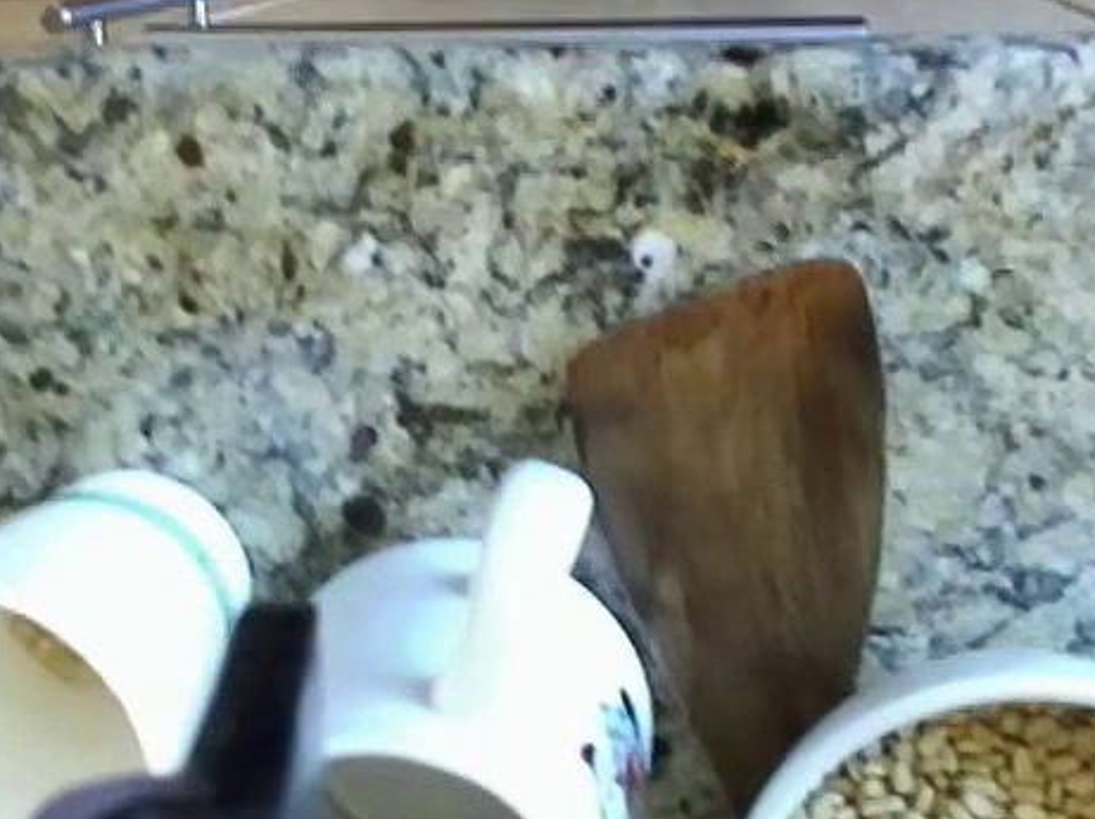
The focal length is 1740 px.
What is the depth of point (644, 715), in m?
0.429
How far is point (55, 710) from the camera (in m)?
0.450
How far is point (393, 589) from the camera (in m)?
0.415
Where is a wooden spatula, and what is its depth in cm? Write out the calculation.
Pixel: (735, 388)
Endpoints: (623, 583), (884, 496)
Size in pixels = sqrt((884 - 623)**2 + (583 - 496)**2) = 275 px
Physical size ~ 6.7 cm
Depth = focal length * physical size / size in pixels = 1740 * 6.7 / 275 = 42.4 cm
